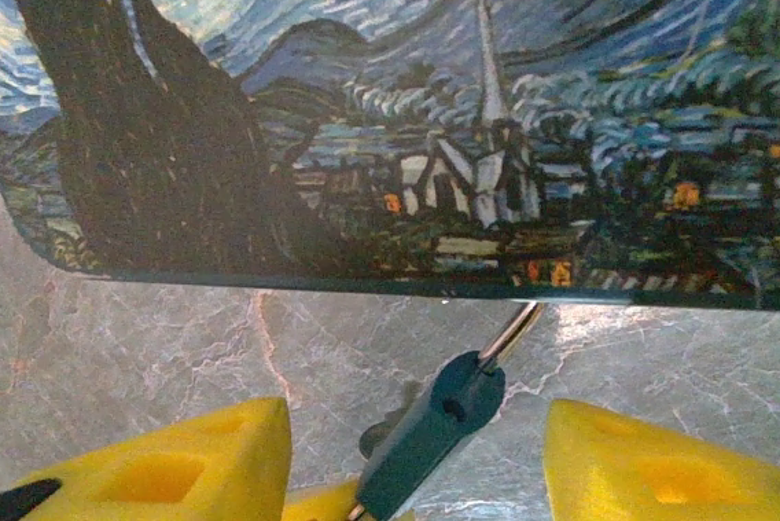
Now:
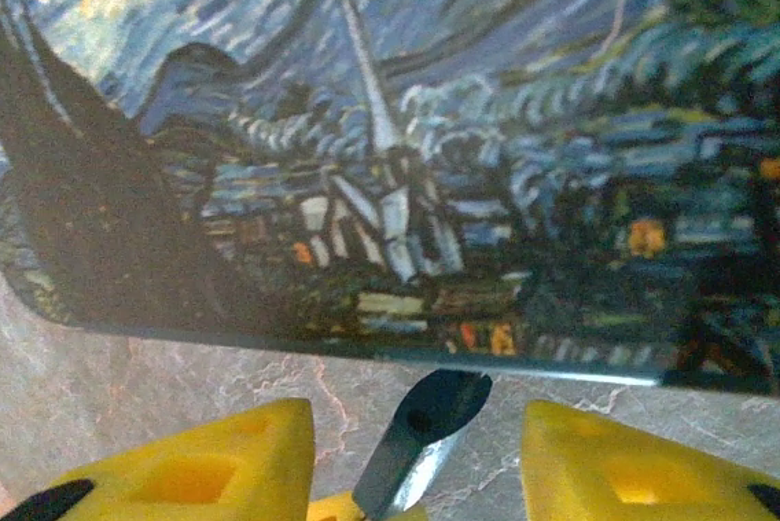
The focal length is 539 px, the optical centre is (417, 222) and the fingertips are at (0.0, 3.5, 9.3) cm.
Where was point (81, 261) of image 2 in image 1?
[128, 208]
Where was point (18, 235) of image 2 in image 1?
[48, 182]
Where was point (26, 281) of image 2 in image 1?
[45, 229]
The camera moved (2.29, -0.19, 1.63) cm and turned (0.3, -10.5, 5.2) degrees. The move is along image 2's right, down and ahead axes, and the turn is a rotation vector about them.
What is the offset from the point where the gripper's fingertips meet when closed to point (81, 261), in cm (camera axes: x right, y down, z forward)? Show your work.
In image 1: (128, 208)
Lens distortion: small
With the camera's turn undone = (128, 208) rotated by (-0.3, 10.5, -5.2) degrees = (245, 232)
Parallax in x = 245 - 81 = 164 px
Pixels from centre = 245 - 417 = -172 px
Depth = (focal length * move right - pixels from centre * move ahead) / parallax = (539 * 2.29 - (-172) * 1.63) / 164 = (1234.31 - (-280.36)) / 164 = 1514.67 / 164 = 9.2 cm
Right of the camera = (x - centre x) * depth / focal length = (81 - 417) * 9.2 / 539 = -5.7 cm
Down from the camera = (y - centre y) * depth / focal length = (261 - 222) * 9.2 / 539 = 0.7 cm
From the fingertips = (right, down, depth) - fingertips = (-5.7, 0.7, 9.2) - (0.0, 3.5, 9.3) = (-5.7, -2.8, -0.1) cm
Would closing now pinch that exact spot? no
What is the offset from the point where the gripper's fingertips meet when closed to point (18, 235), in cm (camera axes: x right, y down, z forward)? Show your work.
In image 1: (48, 182)
Lens distortion: small
With the camera's turn undone = (48, 182) rotated by (-0.3, 10.5, -5.2) degrees = (176, 215)
Parallax in x = 176 - 18 = 158 px
Pixels from centre = 176 - 417 = -241 px
Depth = (focal length * move right - pixels from centre * move ahead) / parallax = (539 * 2.29 - (-241) * 1.63) / 158 = (1234.31 - (-392.83)) / 158 = 1627.14 / 158 = 10.3 cm
Right of the camera = (x - centre x) * depth / focal length = (18 - 417) * 10.3 / 539 = -7.6 cm
Down from the camera = (y - centre y) * depth / focal length = (235 - 222) * 10.3 / 539 = 0.2 cm
From the fingertips = (right, down, depth) - fingertips = (-7.6, 0.2, 10.3) - (0.0, 3.5, 9.3) = (-7.6, -3.3, 1.0) cm
Would closing now pinch that exact spot? no
